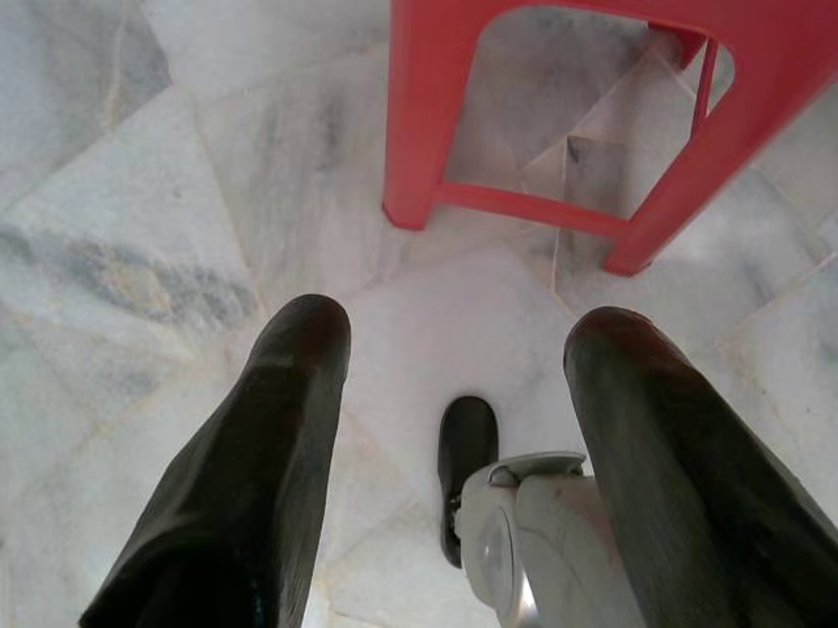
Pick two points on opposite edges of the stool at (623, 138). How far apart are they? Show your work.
Actual size ≈ 29.7 cm
Opposite edges: (386, 138), (770, 138)
Size in pixels = 770 − 386 = 384 px
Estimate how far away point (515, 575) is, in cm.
28.0
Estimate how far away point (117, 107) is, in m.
0.719
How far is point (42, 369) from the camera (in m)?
0.675
